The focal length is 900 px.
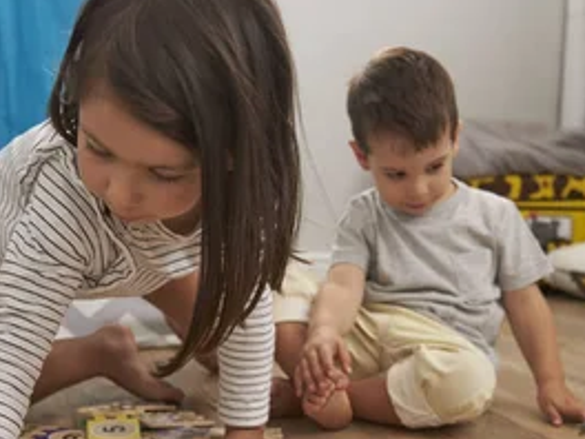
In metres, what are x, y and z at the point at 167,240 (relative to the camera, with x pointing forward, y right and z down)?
(0.85, -0.12, 0.02)

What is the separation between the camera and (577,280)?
2.11m

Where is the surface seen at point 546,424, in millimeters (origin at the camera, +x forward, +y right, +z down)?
(1088, 311, 251)

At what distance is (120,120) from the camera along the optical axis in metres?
0.62

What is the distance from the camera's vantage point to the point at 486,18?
2493mm

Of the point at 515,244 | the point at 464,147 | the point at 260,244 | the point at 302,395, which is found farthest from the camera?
the point at 464,147

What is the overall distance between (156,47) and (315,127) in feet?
5.72

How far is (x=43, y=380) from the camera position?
3.56 ft

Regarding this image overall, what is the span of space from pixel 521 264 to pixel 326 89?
1.25m

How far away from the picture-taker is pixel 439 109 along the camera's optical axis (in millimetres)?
1077

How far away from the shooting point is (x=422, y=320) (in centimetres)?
115

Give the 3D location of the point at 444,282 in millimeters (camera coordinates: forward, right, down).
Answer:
(1181, 199, 84)

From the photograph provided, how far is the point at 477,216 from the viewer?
46.9 inches

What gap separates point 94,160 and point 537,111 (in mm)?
2098

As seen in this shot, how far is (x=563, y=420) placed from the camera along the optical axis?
109 cm

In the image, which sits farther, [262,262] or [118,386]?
[118,386]

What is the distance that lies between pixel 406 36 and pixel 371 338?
55.7 inches

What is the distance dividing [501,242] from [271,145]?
1.95 ft

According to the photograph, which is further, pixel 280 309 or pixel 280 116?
pixel 280 309

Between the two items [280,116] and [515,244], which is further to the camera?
[515,244]

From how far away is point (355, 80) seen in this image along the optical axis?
45.7 inches

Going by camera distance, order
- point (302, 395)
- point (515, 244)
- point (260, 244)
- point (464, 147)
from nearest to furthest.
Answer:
point (260, 244)
point (302, 395)
point (515, 244)
point (464, 147)

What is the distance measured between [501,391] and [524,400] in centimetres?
5
